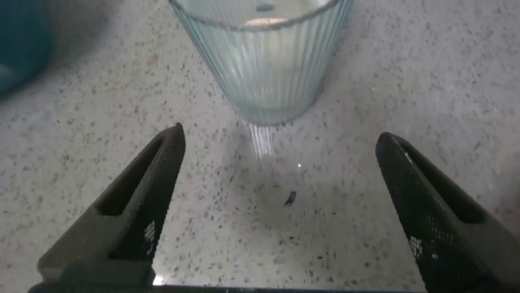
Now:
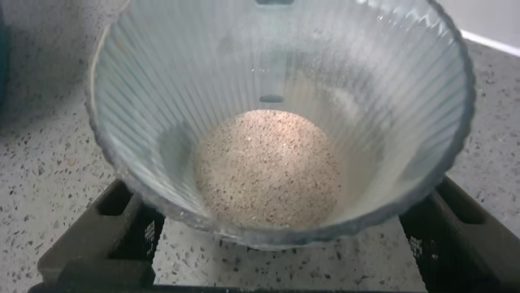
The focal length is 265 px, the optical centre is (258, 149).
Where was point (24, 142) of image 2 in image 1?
[76, 72]
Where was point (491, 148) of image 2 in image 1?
[448, 36]
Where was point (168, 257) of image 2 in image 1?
[200, 138]
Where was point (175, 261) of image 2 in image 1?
[205, 140]
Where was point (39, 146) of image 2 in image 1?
[88, 74]
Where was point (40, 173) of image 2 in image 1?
[94, 93]
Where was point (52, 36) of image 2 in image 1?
out of view
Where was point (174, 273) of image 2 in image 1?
[206, 147]
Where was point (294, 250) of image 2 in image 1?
[291, 123]
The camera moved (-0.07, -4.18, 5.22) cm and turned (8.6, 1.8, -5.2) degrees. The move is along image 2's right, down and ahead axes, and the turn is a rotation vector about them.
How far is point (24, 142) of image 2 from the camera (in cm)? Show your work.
In image 1: (76, 72)
Lens distortion: small
With the camera's turn undone = (76, 72) rotated by (-8.6, -1.8, 5.2) degrees = (76, 96)
Shift in x = 76 - 24 = 52 px
Pixels from centre = 76 - 258 = -182 px
Depth = (focal length * move right - pixels from centre * move ahead) / shift = (265 * (-0.07) - (-182) * 5.22) / 52 = (-18.55 - (-950.04)) / 52 = 931.49 / 52 = 17.9 cm
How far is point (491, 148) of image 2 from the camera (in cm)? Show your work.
In image 1: (448, 36)
Lens distortion: small
With the camera's turn undone = (448, 36) rotated by (-8.6, -1.8, 5.2) degrees = (435, 98)
Shift in x = 435 - 491 = -56 px
Pixels from centre = 435 - 258 = 177 px
Depth = (focal length * move right - pixels from centre * move ahead) / shift = (265 * (-0.07) - 177 * 5.22) / (-56) = (-18.55 - 923.94) / (-56) = -942.49 / (-56) = 16.8 cm
